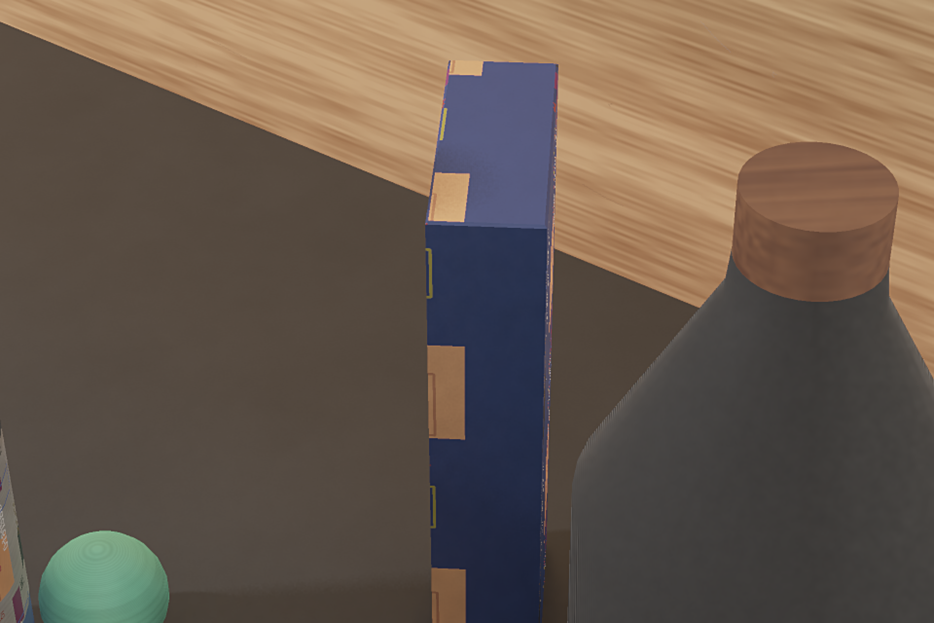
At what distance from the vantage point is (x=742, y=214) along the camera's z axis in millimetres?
415

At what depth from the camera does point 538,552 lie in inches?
26.61

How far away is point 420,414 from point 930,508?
42.6cm

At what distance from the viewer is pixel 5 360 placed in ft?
2.864

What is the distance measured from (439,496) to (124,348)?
252 millimetres

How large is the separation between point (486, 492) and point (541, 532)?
0.107 ft

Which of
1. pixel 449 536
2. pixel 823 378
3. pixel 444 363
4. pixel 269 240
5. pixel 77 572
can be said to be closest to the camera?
pixel 823 378

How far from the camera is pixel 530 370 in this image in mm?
633

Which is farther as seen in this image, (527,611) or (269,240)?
(269,240)

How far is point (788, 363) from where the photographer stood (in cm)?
42.1

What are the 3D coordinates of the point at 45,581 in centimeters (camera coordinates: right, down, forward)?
(-13.8, 8.8, 72.9)

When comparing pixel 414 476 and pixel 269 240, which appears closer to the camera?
pixel 414 476

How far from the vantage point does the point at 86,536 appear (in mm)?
735

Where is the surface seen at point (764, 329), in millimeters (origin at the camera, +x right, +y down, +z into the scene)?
(56, 3, 421)

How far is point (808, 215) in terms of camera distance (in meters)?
0.409

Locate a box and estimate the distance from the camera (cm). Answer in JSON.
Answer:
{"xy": [490, 340], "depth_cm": 62.7}

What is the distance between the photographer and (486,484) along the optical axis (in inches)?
26.00

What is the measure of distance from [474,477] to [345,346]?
0.751 feet
